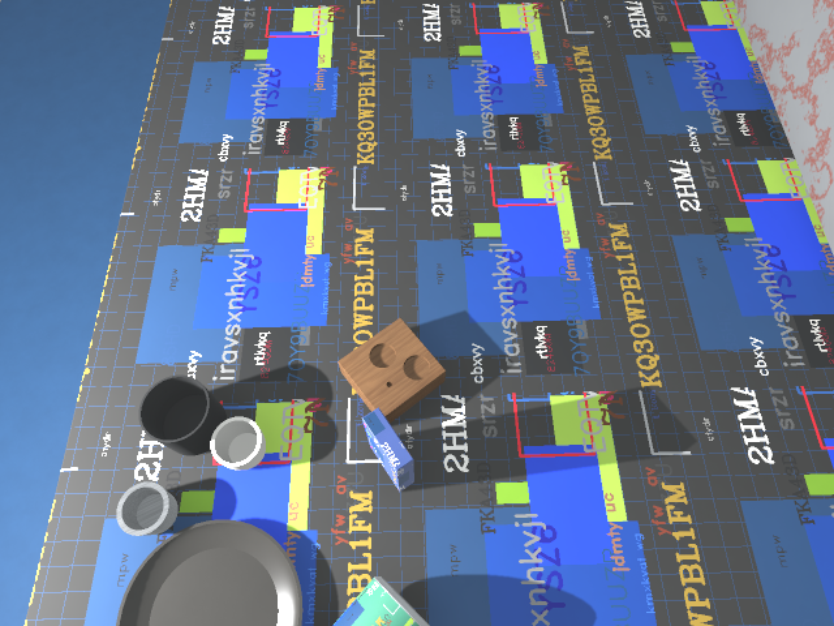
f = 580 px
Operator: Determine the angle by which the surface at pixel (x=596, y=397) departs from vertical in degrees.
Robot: About 90°
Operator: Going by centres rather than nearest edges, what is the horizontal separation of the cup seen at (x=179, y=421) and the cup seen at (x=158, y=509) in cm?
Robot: About 9.4 cm
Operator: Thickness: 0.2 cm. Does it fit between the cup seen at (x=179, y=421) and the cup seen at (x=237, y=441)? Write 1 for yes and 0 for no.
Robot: 1
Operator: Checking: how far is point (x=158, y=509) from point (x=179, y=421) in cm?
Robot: About 8.9 cm
